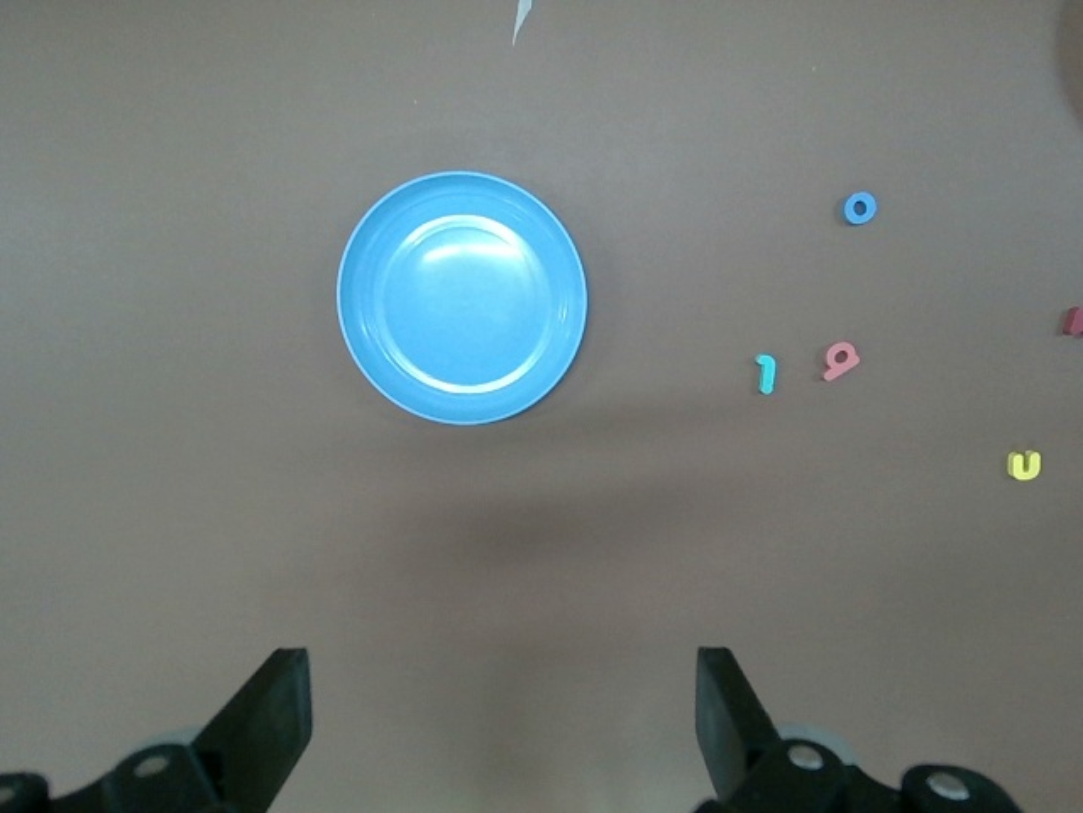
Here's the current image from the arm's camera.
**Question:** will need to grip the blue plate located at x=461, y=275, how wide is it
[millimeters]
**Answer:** about 196 mm

